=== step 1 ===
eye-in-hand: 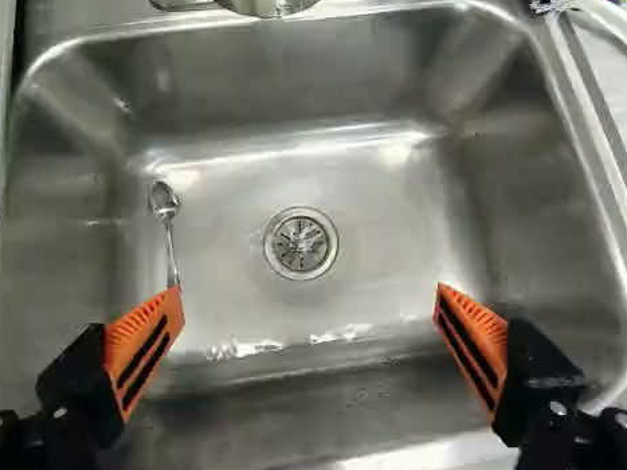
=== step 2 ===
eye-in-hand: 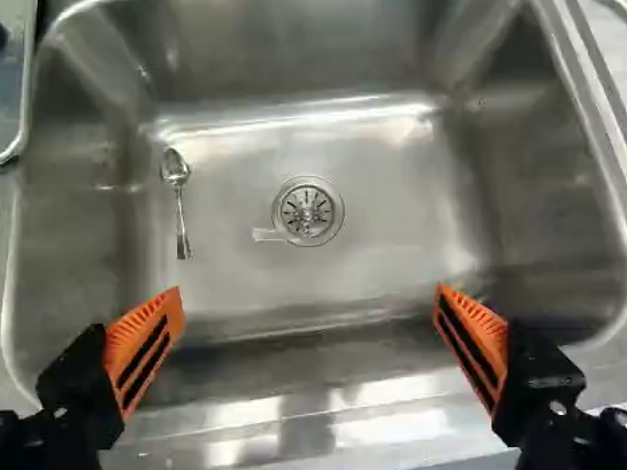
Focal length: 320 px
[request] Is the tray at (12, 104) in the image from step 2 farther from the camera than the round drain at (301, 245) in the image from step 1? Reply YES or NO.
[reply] NO.
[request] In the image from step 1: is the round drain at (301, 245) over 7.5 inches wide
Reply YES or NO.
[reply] NO.
